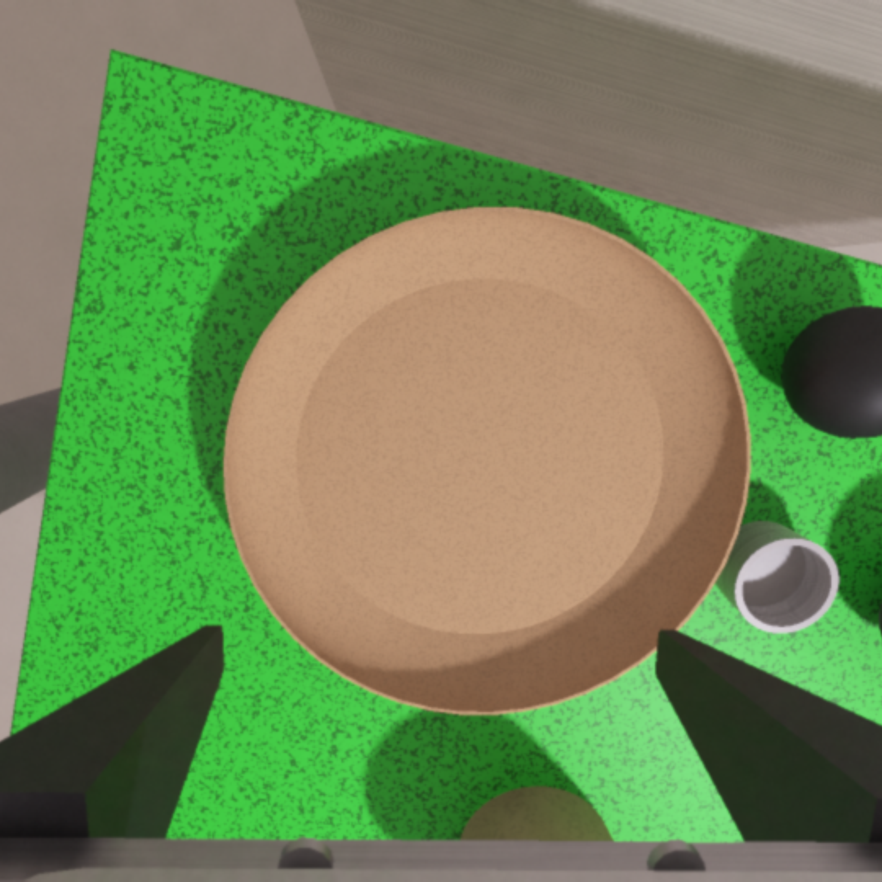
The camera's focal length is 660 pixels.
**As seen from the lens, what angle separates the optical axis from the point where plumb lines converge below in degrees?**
13

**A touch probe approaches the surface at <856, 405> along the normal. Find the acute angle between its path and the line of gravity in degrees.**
37

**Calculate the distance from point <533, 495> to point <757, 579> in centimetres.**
12

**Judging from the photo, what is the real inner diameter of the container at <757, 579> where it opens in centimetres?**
4

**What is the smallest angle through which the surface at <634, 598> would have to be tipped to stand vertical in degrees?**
55

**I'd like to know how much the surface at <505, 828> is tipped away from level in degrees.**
86

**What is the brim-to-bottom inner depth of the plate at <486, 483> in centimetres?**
3

